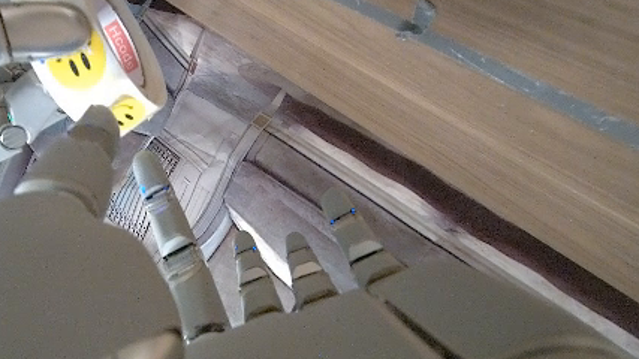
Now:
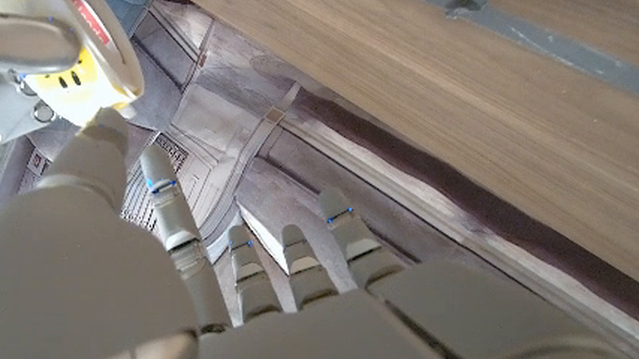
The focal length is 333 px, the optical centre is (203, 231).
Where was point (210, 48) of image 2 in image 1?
[200, 56]
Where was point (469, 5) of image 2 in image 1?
[414, 29]
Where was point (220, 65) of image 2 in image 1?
[210, 72]
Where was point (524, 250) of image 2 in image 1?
[494, 248]
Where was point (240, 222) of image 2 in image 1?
[229, 223]
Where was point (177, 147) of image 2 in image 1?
[169, 151]
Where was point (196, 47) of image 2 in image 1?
[187, 55]
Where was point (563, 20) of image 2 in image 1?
[489, 45]
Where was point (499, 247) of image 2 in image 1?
[471, 245]
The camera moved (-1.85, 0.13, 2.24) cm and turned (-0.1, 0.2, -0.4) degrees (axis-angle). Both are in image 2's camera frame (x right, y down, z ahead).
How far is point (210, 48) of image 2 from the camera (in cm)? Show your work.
In image 1: (200, 56)
Lens distortion: small, but non-square pixels can throw off triangulation
Depth ≈ 59.5 cm
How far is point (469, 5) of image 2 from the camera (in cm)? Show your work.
In image 1: (414, 29)
Lens distortion: small, but non-square pixels can throw off triangulation
Depth ≈ 19.7 cm
